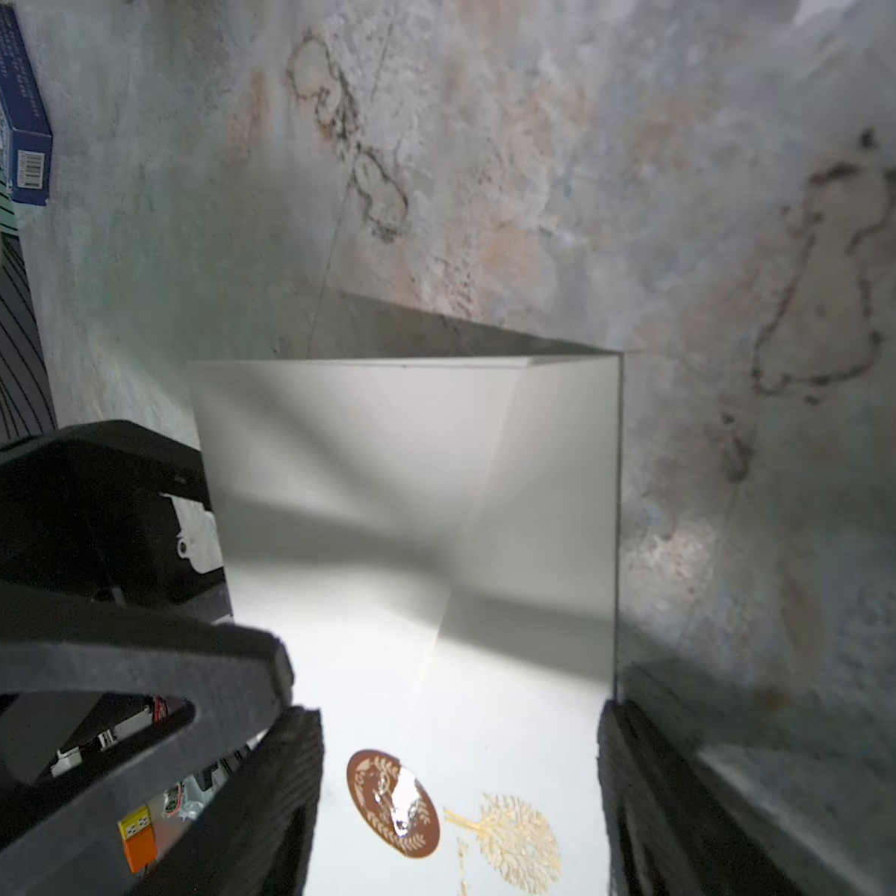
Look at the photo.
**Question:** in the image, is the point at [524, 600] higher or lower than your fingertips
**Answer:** The point at [524, 600] is higher in the image.

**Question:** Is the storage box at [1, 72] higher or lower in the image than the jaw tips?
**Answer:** The storage box at [1, 72] is higher in the image.

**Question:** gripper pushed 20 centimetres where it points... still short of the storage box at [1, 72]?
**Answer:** Yes

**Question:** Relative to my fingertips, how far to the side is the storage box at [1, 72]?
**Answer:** Maybe 22.9 centimetres to the left.

